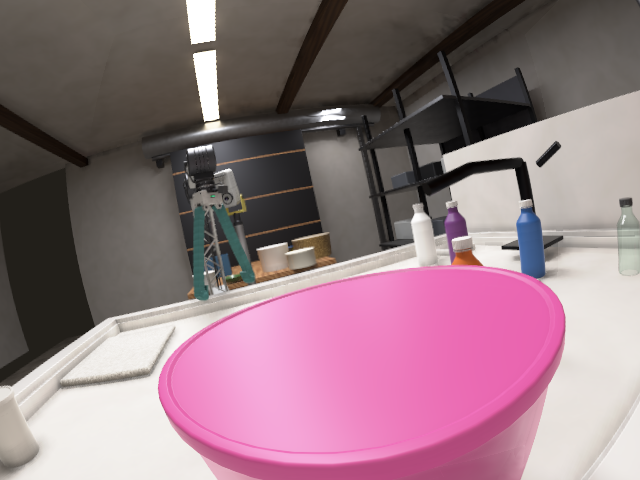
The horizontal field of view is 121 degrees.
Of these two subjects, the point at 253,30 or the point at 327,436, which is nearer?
the point at 327,436

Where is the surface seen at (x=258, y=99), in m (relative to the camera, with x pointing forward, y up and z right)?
(3.989, 2.023, -0.885)

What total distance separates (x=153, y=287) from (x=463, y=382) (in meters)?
4.965

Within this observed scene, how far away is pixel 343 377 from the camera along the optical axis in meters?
0.107

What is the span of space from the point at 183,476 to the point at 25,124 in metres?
3.909

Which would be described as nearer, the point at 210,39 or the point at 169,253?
the point at 210,39

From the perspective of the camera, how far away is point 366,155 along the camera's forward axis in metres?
4.941

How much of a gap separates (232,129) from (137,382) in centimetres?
418.9

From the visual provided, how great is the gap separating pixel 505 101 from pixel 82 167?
19.203 feet

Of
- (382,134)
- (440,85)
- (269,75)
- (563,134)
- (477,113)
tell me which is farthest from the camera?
(440,85)

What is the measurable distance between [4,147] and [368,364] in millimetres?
4856

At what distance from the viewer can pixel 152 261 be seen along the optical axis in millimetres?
4221

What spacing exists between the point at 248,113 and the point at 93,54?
279.4cm

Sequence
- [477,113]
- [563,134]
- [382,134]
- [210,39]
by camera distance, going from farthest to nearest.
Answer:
[382,134] → [477,113] → [210,39] → [563,134]

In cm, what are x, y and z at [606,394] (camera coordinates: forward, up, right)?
(22.1, -19.3, 35.8)

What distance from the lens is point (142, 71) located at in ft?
7.849

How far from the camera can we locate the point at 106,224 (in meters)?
3.987

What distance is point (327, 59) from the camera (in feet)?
10.574

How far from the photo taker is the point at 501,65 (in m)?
2.928

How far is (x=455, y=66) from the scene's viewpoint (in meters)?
3.672

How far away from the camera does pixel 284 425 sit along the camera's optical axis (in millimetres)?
82

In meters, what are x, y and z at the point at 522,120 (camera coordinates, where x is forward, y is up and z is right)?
(2.574, 1.281, 2.172)

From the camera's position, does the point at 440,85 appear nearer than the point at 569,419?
No
